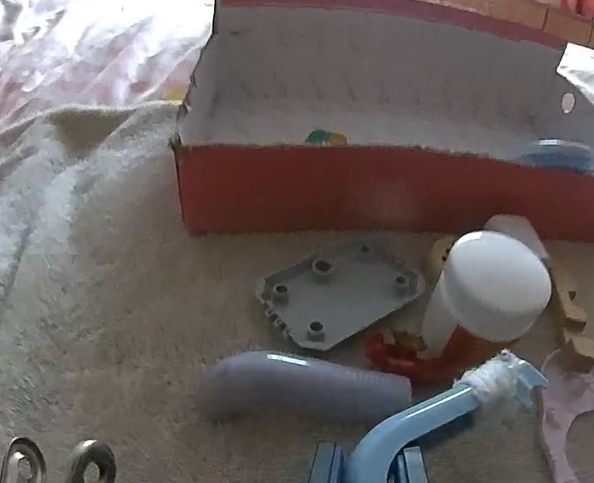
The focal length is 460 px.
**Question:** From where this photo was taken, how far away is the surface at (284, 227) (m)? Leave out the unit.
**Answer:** 0.221

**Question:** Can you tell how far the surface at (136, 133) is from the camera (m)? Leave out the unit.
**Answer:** 0.302

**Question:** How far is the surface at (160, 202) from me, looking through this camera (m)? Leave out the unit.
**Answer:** 0.240

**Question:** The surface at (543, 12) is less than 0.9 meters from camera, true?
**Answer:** nope

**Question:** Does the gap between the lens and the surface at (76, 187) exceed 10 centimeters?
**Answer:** yep

